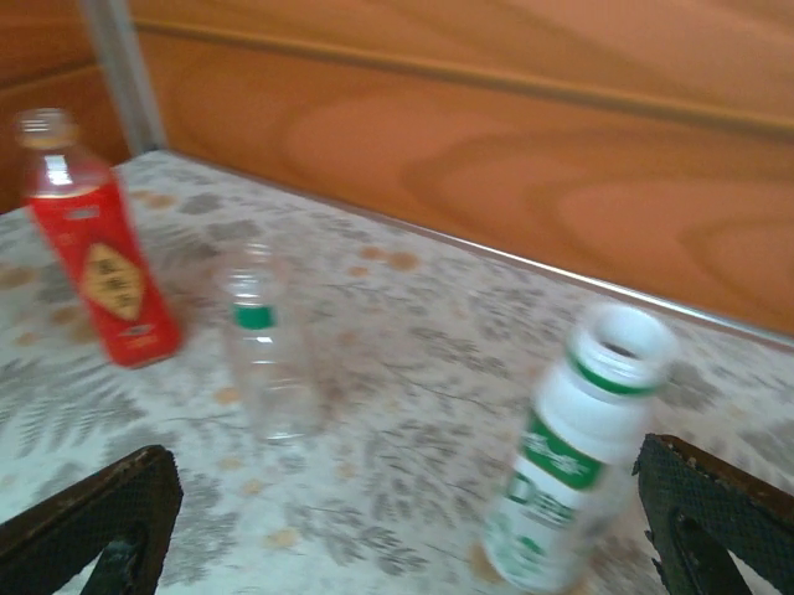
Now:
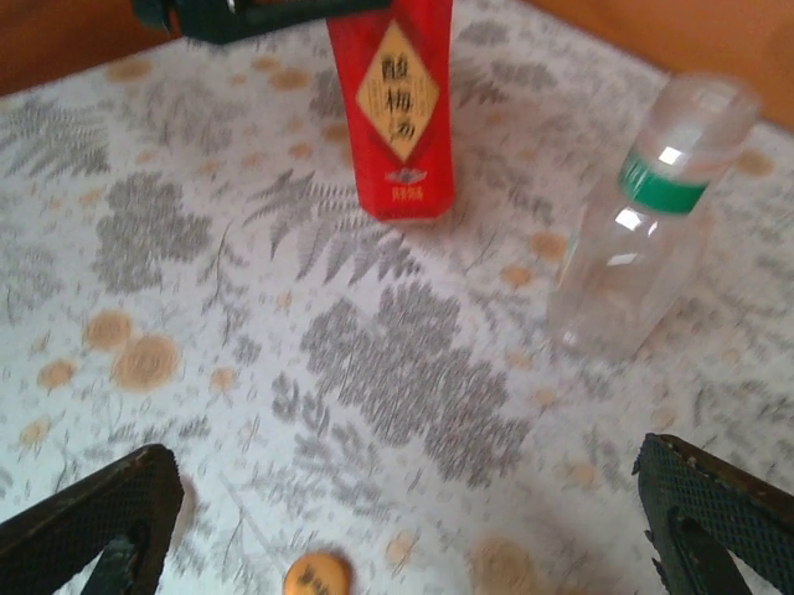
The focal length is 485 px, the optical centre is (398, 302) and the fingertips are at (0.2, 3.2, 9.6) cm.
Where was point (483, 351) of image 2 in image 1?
[198, 465]
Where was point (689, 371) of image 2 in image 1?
[362, 428]
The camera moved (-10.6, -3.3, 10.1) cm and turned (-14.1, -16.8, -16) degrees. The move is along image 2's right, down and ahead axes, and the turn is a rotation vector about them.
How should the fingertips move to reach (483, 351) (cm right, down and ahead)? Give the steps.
Match in image 1: (198, 465)
Lens distortion: small
With the camera's turn undone = (198, 465) rotated by (14.1, 16.8, 16) degrees = (337, 298)
Shift in x = 337 - 483 = -146 px
Pixels from centre = 337 - 398 = -61 px
Depth = (focal length * move right - pixels from centre * move ahead) / shift = (485 * (-10.6) - (-61) * 10.1) / (-146) = (-5141 - (-616.1)) / (-146) = -4524.9 / (-146) = 31.0 cm
Right of the camera = (x - centre x) * depth / focal length = (483 - 398) * 31.0 / 485 = 5.4 cm
Down from the camera = (y - centre y) * depth / focal length = (351 - 302) * 31.0 / 485 = 3.1 cm
From the fingertips = (right, down, depth) - fingertips = (5.4, 3.1, 31.0) - (0.2, 3.2, 9.6) = (5.2, -0.1, 21.4) cm
Between the fingers? no
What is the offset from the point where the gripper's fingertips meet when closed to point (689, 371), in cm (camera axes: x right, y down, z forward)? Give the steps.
Match in image 1: (362, 428)
Lens distortion: small
With the camera's turn undone = (362, 428) rotated by (14.1, 16.8, 16) degrees = (487, 313)
Shift in x = 487 - 689 = -202 px
Pixels from centre = 487 - 398 = 89 px
Depth = (focal length * move right - pixels from centre * move ahead) / shift = (485 * (-10.6) - 89 * 10.1) / (-202) = (-5141 - 898.9) / (-202) = -6039.9 / (-202) = 29.9 cm
Right of the camera: about 18.1 cm
Down from the camera: about 4.3 cm
From the fingertips = (right, down, depth) - fingertips = (18.1, 4.3, 29.9) - (0.2, 3.2, 9.6) = (17.9, 1.1, 20.3) cm
Between the fingers? no
